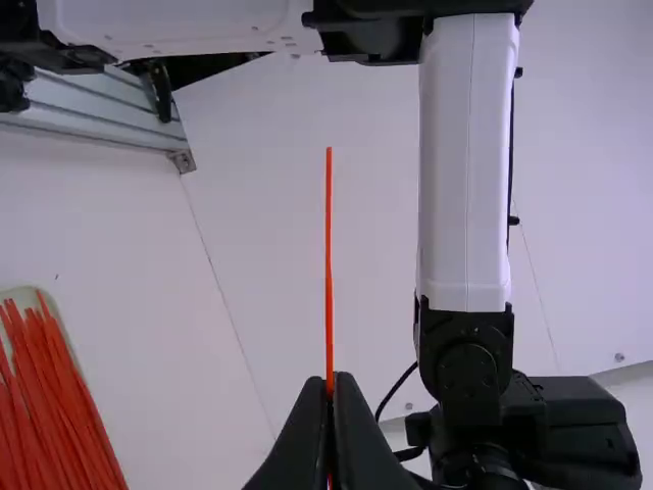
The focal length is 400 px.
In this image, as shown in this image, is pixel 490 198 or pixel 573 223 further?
pixel 573 223

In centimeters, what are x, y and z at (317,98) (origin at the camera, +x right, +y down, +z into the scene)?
(-1.9, -27.9, 73.7)

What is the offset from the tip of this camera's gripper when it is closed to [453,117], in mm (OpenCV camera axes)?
(73, -112, 140)

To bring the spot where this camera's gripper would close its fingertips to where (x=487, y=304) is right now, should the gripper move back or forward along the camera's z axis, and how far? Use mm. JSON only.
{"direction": "forward", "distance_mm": 145}

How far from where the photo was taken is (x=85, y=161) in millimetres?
534

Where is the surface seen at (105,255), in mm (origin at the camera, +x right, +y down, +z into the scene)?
(-292, 8, 522)

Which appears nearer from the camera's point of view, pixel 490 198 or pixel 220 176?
pixel 490 198

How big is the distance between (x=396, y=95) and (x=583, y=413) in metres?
0.606

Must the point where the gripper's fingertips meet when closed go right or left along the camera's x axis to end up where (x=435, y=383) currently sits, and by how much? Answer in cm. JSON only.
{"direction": "right", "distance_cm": 6.7}

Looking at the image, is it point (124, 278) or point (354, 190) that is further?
point (354, 190)

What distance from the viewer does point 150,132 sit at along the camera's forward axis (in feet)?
2.153

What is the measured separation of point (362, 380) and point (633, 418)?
0.530 m

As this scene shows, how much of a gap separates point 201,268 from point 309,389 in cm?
72.5

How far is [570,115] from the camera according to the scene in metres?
0.695

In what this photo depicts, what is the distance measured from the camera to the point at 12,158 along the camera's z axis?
1.400ft

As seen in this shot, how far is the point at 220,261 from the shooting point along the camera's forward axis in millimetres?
806

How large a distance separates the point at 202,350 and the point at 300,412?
665 millimetres

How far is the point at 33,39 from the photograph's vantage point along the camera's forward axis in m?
0.272

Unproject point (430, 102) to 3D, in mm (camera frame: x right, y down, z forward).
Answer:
(62, -89, 240)

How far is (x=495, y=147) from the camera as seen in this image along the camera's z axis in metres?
0.234

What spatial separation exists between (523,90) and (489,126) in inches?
22.31

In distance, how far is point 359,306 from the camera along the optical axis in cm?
79.3

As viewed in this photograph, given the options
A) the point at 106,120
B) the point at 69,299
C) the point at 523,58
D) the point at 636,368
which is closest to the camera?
the point at 69,299

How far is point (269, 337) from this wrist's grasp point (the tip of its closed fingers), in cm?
75.2

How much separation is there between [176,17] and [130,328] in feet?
1.339

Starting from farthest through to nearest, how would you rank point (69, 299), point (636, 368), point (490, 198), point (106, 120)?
point (636, 368), point (106, 120), point (69, 299), point (490, 198)

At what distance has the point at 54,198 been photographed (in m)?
0.467
